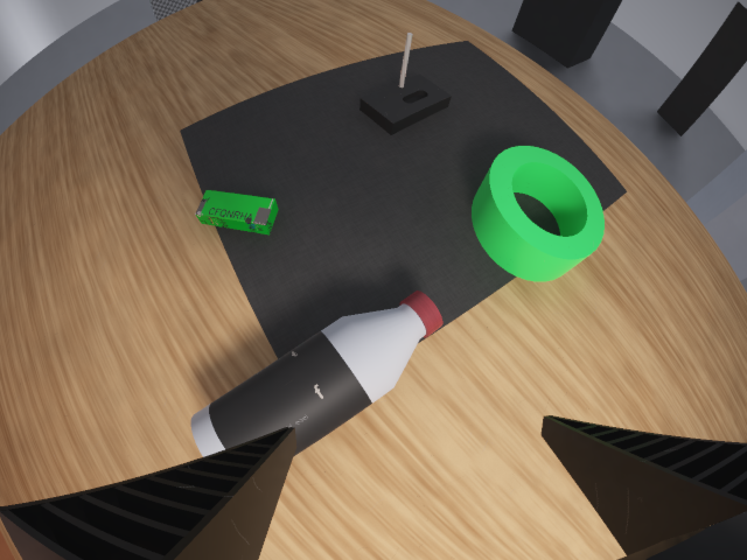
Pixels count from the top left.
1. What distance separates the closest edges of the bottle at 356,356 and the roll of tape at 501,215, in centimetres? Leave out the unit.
9
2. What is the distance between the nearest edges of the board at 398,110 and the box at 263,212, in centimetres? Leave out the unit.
14
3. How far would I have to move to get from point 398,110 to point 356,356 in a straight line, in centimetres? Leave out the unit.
26
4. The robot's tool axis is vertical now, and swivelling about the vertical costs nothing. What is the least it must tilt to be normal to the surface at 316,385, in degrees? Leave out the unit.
4
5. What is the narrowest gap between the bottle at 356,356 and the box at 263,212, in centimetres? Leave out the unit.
10
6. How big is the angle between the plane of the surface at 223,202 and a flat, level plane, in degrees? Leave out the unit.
0
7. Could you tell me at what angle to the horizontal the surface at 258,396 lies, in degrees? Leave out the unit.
25
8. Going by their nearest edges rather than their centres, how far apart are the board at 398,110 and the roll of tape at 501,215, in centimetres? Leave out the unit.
10
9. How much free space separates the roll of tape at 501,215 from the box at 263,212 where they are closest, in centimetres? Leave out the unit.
17
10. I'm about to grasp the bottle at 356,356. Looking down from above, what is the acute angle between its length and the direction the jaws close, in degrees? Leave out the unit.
36
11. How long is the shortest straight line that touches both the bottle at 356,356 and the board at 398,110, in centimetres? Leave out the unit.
18
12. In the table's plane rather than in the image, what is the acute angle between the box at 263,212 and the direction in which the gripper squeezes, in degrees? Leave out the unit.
10
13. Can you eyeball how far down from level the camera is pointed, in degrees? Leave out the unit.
68
